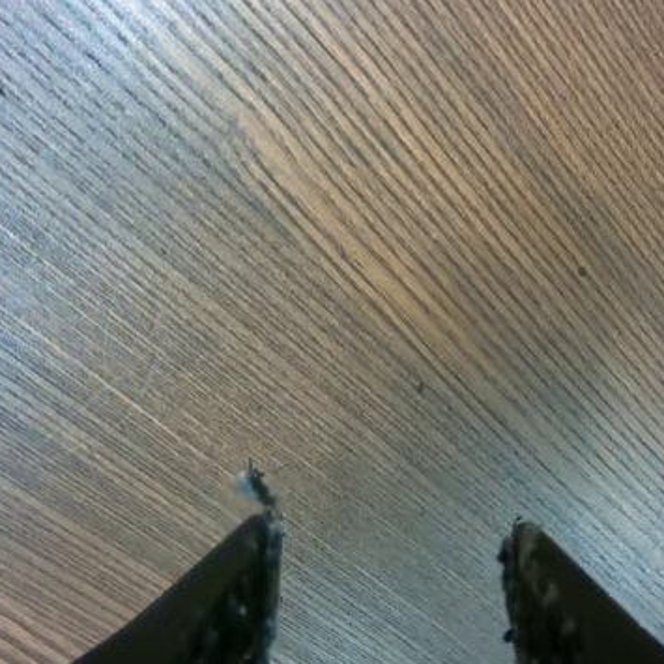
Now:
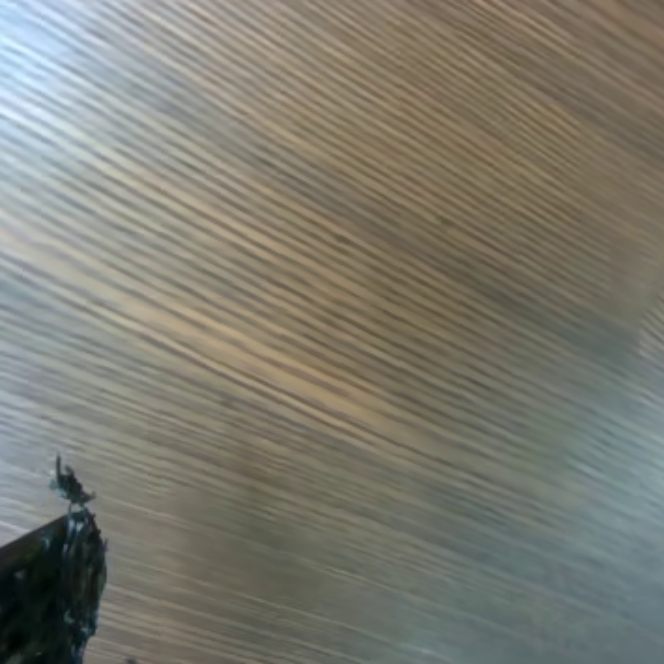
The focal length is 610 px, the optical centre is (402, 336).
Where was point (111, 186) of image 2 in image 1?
[400, 151]
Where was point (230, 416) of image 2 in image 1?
[418, 401]
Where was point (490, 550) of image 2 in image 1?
hidden
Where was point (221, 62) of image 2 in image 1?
[544, 70]
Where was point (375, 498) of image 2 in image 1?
[511, 518]
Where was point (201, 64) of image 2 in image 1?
[526, 65]
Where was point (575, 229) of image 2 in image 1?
out of view
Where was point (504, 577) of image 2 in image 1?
hidden
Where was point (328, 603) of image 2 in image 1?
[430, 600]
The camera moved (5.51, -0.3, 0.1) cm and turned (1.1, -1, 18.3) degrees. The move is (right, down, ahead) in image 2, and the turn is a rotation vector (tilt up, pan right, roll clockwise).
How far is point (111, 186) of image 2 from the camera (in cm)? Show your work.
Same point in image 1: (400, 151)
Lens distortion: small
With the camera's turn undone = (400, 151) rotated by (-1.1, 1, -18.3) degrees = (355, 172)
Disparity in x = 355 - 111 = 244 px
Pixels from centre = 355 - 402 = -47 px
Depth = (focal length * move right - pixels from centre * move ahead) / disparity = (610 * 5.51 - (-47) * 0.1) / 244 = (3361.1 - (-4.7)) / 244 = 3365.8 / 244 = 13.8 cm
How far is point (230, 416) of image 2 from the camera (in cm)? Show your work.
Same point in image 1: (418, 401)
Lens distortion: small
With the camera's turn undone = (418, 401) rotated by (-1.1, 1, -18.3) degrees = (450, 403)
Disparity in x = 450 - 230 = 220 px
Pixels from centre = 450 - 402 = 48 px
Depth = (focal length * move right - pixels from centre * move ahead) / disparity = (610 * 5.51 - 48 * 0.1) / 220 = (3361.1 - 4.8) / 220 = 3356.3 / 220 = 15.3 cm
